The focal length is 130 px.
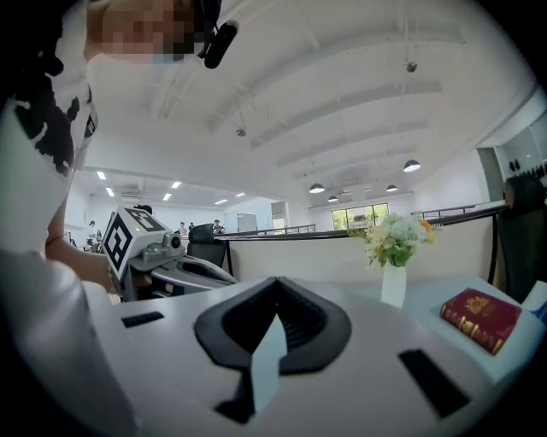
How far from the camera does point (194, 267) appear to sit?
0.514 ft

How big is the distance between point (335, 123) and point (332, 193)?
352.5cm

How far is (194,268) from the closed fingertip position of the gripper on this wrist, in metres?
0.12

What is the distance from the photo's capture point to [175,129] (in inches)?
81.50

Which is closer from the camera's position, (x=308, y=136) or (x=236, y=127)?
(x=236, y=127)

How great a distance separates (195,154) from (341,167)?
15.526 feet

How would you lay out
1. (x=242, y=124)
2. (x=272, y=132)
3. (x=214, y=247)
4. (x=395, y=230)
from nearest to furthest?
(x=395, y=230), (x=214, y=247), (x=242, y=124), (x=272, y=132)

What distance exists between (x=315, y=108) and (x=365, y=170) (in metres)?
3.49

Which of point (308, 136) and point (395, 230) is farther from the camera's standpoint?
point (308, 136)

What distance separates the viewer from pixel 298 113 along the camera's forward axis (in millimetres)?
2673

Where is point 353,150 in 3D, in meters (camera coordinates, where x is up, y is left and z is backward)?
(2.207, -2.590, -3.776)

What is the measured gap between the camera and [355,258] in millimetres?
549

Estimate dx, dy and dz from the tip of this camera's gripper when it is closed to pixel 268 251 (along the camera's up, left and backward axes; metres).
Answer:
(-0.188, 0.051, -0.727)

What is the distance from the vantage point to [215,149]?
296.1 centimetres

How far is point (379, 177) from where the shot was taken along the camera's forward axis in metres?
4.84

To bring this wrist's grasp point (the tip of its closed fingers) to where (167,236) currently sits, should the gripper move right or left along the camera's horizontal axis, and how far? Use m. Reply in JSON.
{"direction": "left", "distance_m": 0.141}

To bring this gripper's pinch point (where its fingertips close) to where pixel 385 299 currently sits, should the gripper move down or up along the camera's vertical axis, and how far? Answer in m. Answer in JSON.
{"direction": "down", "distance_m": 0.203}

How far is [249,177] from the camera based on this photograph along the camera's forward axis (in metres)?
3.98

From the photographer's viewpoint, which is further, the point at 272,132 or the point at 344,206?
the point at 344,206

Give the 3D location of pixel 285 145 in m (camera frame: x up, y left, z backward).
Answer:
(2.215, -0.236, -3.807)

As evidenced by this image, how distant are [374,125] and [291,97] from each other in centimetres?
243.5

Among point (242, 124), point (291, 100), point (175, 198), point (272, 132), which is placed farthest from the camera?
point (175, 198)

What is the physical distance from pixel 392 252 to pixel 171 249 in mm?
416

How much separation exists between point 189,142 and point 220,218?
12.047ft

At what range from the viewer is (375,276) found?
1.599ft

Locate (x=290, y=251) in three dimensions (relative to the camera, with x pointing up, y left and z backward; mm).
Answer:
(-216, -75, -746)

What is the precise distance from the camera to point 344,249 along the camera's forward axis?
22.81 inches
